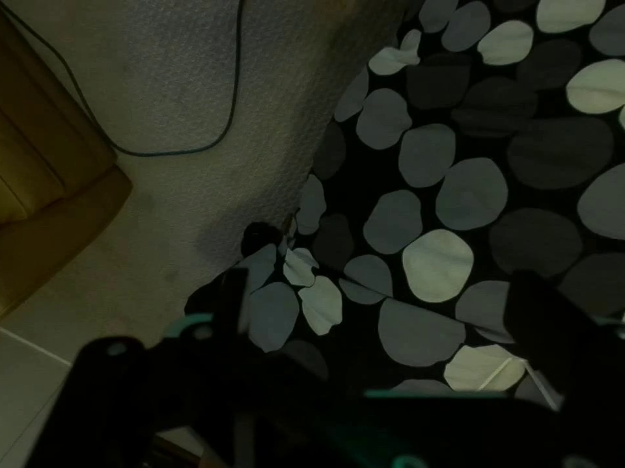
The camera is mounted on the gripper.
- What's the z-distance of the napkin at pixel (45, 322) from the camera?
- No napkin visible.
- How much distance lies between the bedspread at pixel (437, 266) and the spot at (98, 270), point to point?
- 1.111 m.
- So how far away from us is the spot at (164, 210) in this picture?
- 1.231 m.
